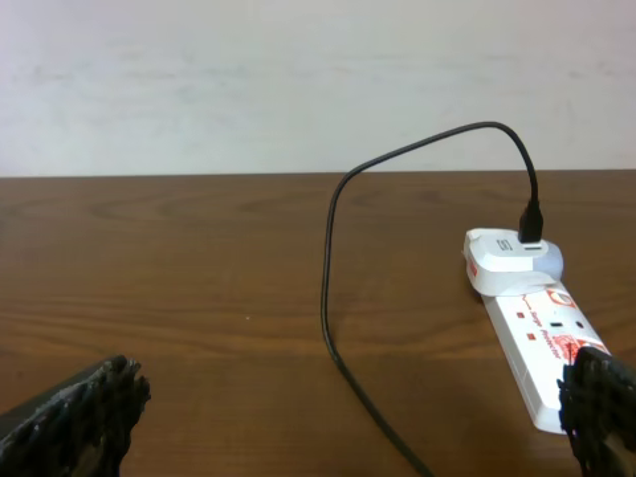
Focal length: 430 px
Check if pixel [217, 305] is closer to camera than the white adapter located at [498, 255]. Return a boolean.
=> False
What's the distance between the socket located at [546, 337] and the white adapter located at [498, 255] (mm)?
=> 70 mm.
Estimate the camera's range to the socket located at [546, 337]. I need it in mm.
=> 284 mm.
